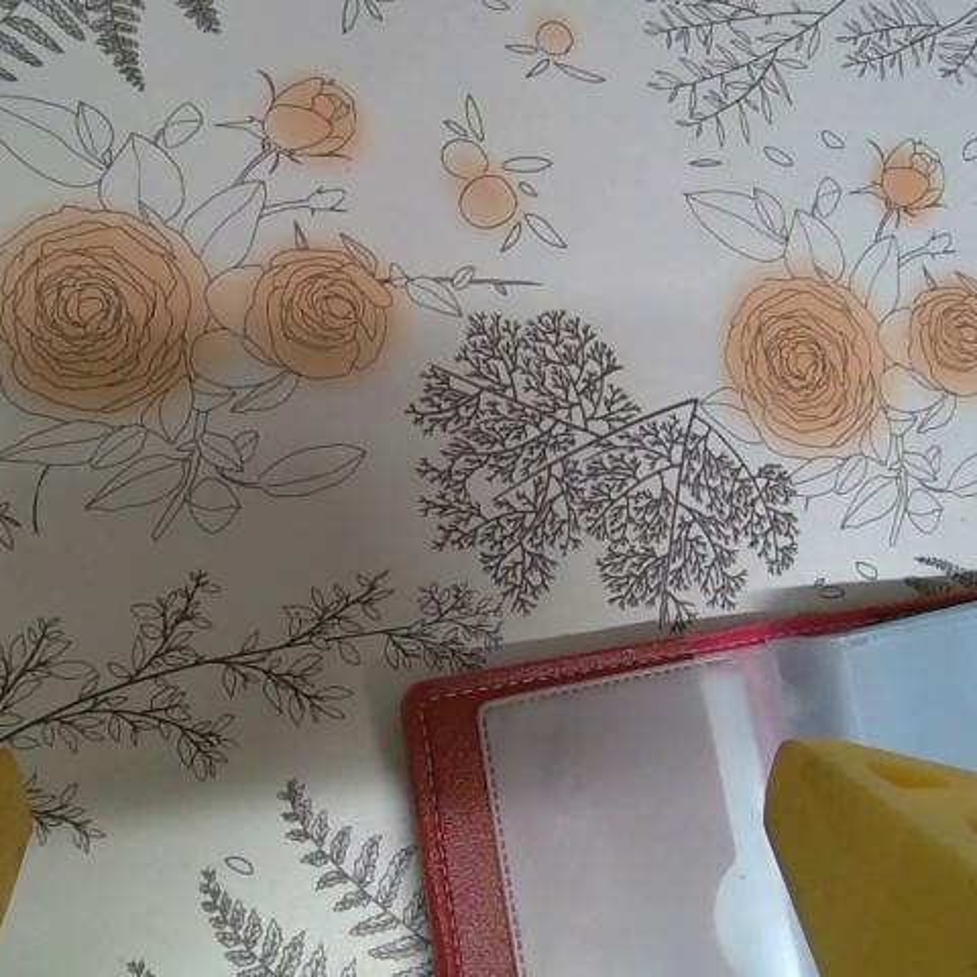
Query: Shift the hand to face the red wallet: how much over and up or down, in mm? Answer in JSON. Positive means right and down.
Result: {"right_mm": 14, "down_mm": 50}
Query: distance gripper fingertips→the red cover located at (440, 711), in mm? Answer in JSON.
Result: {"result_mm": 48}
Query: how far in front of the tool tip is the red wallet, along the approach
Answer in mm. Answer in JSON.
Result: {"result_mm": 26}
